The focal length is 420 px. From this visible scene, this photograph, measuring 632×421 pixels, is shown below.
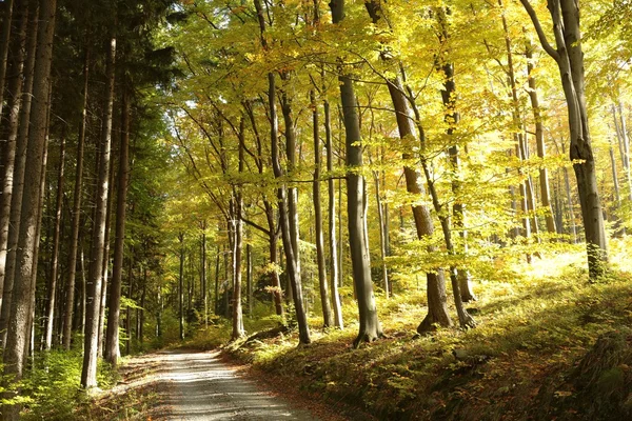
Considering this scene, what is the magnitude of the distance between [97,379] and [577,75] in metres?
14.7

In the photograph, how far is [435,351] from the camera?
7297mm

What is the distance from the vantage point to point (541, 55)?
594 inches

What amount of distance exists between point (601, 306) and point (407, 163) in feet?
12.8

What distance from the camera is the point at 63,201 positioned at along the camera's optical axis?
18.7m

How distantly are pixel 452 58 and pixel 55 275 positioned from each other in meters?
13.6

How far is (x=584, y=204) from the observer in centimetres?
872

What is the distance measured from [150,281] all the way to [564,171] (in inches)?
1276

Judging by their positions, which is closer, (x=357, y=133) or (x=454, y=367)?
(x=454, y=367)

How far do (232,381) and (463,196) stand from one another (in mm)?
7867

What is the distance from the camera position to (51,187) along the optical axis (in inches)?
829

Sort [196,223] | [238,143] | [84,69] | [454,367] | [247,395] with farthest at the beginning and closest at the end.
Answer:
[196,223]
[238,143]
[84,69]
[247,395]
[454,367]

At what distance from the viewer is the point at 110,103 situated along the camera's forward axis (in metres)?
12.1

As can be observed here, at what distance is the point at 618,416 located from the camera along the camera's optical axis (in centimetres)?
377

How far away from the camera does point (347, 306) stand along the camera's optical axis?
18031 millimetres

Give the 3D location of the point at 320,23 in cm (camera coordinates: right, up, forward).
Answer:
(10, 409, 914)

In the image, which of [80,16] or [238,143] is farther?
[238,143]

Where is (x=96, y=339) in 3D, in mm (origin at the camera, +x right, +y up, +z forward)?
(-5920, -3478, 11250)

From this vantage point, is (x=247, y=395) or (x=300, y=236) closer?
(x=247, y=395)

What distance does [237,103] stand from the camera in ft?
52.2

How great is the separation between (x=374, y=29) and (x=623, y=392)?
7.01m

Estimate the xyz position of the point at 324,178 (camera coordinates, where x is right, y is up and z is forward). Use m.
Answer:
(0.24, 0.86, 11.23)

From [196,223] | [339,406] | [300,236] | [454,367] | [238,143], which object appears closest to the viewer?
[454,367]
